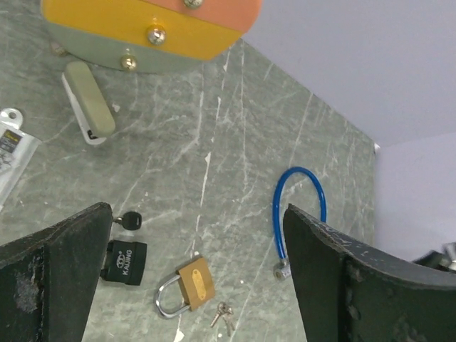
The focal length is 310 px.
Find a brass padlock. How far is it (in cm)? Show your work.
Pixel: (193, 276)
Edges: (157, 308), (210, 274)
Size in the image = sqrt((210 - 157)^2 + (308 - 274)^2) = 63 px
Physical size ≈ 9.5 cm
Depth = focal length * physical size / size in the image = 310 * 9.5 / 63 = 46.7 cm
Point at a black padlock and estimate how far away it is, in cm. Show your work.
Pixel: (122, 270)
Edges: (120, 282), (127, 242)
Size in the image = sqrt((127 - 120)^2 + (282 - 242)^2) = 41 px
Physical size ≈ 5.2 cm
Depth = focal length * physical size / size in the image = 310 * 5.2 / 41 = 39.3 cm
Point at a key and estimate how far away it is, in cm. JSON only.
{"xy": [130, 220], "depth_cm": 43.7}
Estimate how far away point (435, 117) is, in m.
0.80
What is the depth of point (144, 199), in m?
0.46
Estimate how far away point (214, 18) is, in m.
0.35
